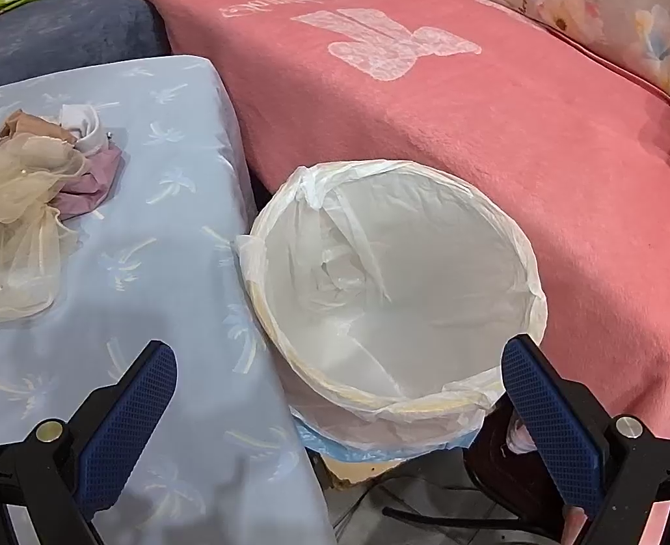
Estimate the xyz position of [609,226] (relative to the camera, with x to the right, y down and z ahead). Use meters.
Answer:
(0.286, -0.041, 0.348)

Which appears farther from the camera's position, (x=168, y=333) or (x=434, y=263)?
(x=434, y=263)

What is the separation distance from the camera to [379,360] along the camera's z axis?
1.645 feet

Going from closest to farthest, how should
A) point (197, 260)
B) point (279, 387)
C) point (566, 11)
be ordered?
1. point (279, 387)
2. point (197, 260)
3. point (566, 11)

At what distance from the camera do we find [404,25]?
0.569 metres

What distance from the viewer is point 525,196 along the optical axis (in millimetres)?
355

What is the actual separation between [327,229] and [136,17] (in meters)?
0.690

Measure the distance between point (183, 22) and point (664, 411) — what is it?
2.957ft

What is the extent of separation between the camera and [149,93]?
43.0 centimetres

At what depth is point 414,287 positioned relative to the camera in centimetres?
48.4

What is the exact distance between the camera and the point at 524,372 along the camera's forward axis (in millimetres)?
96

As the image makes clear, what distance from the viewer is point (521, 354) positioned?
9.9 centimetres

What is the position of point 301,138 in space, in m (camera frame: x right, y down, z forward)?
(-0.045, -0.176, 0.509)

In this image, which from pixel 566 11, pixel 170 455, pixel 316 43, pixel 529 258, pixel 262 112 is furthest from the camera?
pixel 566 11

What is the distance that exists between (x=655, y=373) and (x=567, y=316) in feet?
0.390

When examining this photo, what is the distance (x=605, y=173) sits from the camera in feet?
1.321

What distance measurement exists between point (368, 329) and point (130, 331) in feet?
1.092

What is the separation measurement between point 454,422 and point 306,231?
0.718 feet

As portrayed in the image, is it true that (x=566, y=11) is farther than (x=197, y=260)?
Yes

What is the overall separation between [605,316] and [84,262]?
467 mm

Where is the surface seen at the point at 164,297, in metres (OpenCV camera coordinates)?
(-0.124, 0.020, 0.276)

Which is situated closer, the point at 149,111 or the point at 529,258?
the point at 529,258

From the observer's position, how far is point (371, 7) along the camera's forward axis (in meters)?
0.602
